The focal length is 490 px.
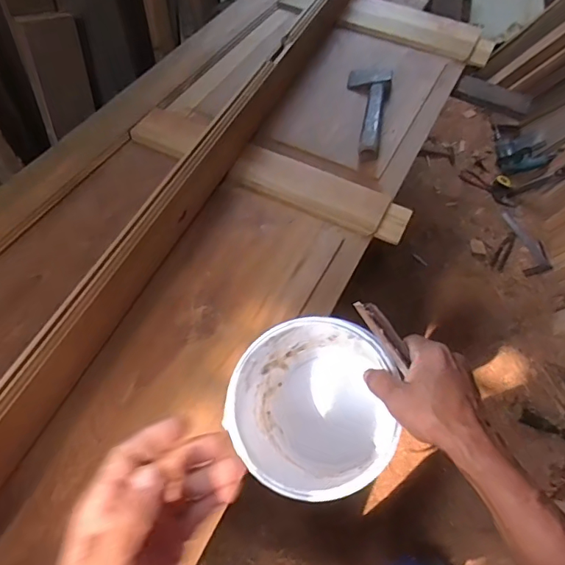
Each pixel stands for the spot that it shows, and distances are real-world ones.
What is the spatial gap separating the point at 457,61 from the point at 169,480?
1.284 m

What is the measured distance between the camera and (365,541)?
1238mm

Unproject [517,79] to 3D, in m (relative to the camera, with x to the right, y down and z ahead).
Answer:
(0.875, -0.757, 1.817)

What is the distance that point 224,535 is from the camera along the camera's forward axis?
1219 millimetres

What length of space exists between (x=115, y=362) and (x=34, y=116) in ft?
2.642

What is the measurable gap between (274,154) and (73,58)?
553mm

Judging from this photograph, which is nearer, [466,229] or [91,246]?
[91,246]

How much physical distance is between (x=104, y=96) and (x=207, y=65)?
279mm

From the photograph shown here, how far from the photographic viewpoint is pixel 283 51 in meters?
1.097

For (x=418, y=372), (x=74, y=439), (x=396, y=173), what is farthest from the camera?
(x=396, y=173)

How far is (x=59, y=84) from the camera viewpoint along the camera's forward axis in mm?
1189

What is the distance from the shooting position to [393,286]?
1688 mm

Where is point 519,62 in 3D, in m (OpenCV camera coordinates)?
(0.884, -0.821, 1.826)

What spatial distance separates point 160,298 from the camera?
32.56 inches

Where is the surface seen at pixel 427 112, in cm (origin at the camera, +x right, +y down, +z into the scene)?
(33.5, -39.3, 113.3)

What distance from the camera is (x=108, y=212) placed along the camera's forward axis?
92.0cm

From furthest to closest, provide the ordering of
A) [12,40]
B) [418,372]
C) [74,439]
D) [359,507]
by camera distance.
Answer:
[359,507], [12,40], [74,439], [418,372]

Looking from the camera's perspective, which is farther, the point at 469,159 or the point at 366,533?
the point at 469,159

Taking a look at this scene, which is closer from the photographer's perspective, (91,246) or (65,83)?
(91,246)

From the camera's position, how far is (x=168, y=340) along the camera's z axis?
0.790m

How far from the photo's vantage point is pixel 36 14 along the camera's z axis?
3.819ft

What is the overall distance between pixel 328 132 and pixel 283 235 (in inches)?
12.25

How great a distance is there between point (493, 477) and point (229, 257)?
0.596m
